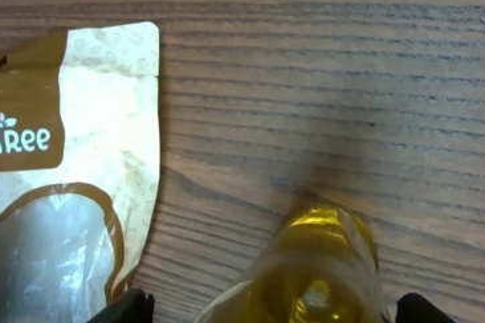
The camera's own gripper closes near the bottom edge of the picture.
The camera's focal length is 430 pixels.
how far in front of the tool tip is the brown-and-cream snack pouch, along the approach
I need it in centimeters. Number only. 10.6
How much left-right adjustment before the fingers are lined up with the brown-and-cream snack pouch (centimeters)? left: 12.3
